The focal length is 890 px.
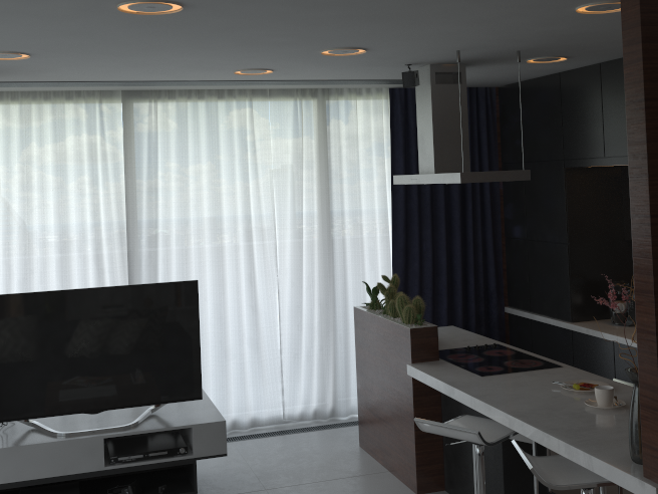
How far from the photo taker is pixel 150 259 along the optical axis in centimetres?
647

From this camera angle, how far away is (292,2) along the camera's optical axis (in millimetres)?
3404

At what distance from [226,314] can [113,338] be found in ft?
5.23

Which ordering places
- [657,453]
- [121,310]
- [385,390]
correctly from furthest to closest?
[385,390]
[121,310]
[657,453]

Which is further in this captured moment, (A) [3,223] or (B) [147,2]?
(A) [3,223]

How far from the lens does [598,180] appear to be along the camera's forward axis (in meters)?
6.38

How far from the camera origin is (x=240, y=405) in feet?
22.2

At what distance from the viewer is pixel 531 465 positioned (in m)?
3.55

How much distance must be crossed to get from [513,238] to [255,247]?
81.3 inches

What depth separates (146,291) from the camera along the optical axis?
5.21 metres

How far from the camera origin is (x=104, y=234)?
646 cm

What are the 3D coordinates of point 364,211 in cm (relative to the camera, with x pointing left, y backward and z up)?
(-28, -702, 28)

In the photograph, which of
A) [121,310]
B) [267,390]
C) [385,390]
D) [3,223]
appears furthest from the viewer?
[267,390]

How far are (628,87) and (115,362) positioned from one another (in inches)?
131

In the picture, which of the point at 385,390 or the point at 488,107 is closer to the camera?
the point at 385,390

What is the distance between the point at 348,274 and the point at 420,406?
1.90 m

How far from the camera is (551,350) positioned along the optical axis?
667cm

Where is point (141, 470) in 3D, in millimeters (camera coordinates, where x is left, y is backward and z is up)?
(1035, -5061, -1226)

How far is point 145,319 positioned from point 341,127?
2.47 m

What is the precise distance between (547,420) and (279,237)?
3222 mm

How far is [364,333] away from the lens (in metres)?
6.03

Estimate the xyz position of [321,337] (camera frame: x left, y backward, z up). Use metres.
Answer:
(0.06, -6.95, -0.69)

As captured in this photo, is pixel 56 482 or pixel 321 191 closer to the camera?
pixel 56 482
